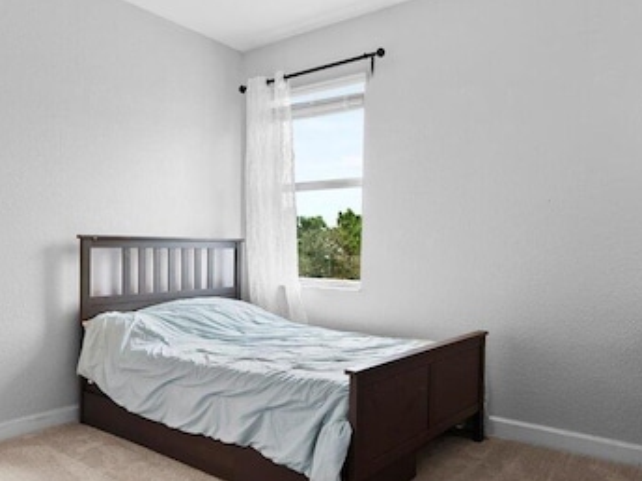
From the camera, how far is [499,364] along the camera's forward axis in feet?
10.9

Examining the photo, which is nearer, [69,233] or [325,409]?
[325,409]

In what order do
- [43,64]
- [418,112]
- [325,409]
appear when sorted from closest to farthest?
[325,409]
[43,64]
[418,112]

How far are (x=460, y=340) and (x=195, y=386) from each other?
1322mm

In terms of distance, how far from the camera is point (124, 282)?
11.2ft

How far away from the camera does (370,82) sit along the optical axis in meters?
3.79

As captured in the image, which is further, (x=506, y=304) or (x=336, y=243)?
(x=336, y=243)

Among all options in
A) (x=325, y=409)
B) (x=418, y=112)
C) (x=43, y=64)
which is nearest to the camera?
(x=325, y=409)

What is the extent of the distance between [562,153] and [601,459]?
5.16 feet

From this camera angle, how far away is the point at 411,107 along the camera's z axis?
3.63 m

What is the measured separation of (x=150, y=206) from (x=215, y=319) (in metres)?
0.96

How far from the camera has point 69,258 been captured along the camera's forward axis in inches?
125

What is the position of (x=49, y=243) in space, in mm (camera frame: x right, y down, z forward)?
(-1569, 16, 3073)

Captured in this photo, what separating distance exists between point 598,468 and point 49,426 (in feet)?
9.47

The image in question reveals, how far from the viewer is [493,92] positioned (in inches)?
133

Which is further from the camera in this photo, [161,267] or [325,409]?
[161,267]

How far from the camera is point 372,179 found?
3.79m

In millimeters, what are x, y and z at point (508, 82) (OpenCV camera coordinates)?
(1024, -878, 3335)

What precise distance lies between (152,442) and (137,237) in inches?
50.9

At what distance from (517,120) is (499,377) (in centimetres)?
144

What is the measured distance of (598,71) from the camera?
10.2 ft

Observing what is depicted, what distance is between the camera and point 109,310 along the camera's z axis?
3.30 m

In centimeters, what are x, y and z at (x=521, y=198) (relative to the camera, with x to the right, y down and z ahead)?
(108, -23, 329)
